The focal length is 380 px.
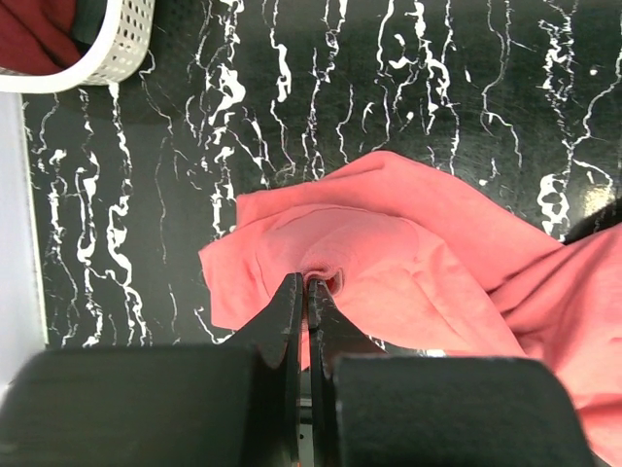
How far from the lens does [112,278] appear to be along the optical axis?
0.416m

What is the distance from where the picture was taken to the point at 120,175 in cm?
39.8

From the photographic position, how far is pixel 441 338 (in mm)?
334

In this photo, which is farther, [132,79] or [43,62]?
[132,79]

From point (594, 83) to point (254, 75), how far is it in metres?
0.302

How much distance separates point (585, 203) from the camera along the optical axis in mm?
335

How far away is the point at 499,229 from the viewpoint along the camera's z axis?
338mm

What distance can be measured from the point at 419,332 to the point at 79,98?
415 millimetres

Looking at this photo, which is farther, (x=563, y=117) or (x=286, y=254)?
(x=563, y=117)

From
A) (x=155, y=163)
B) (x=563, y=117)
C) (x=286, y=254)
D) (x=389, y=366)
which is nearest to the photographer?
(x=389, y=366)

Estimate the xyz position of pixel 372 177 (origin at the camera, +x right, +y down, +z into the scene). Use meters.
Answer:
(0.054, -0.053, 0.338)

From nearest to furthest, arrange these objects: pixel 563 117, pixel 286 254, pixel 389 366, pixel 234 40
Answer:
pixel 389 366 → pixel 286 254 → pixel 563 117 → pixel 234 40

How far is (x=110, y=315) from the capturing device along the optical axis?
0.423 meters

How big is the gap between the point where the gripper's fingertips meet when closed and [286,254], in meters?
0.128

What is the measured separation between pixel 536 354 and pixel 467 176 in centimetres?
16.4

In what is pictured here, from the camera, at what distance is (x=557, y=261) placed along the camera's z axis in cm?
32.7

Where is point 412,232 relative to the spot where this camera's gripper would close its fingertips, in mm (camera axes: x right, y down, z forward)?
(84, -23, 162)

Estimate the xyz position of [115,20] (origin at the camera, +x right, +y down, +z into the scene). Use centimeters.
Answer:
(-15.2, -16.6, 28.8)

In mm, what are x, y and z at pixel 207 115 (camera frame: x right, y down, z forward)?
(-104, -121, 376)

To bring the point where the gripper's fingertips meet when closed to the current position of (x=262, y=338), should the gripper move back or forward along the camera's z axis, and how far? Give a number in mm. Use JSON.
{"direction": "back", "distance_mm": 64}

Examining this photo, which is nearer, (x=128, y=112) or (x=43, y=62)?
(x=43, y=62)

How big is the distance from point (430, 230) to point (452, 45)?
16.6 cm

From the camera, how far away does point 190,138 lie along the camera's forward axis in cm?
38.2

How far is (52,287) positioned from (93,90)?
22.4cm

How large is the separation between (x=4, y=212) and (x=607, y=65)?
0.628 meters

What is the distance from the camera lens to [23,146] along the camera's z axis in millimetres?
411

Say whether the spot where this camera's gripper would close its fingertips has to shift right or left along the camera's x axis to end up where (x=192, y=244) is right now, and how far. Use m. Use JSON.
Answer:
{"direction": "left", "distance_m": 0.123}
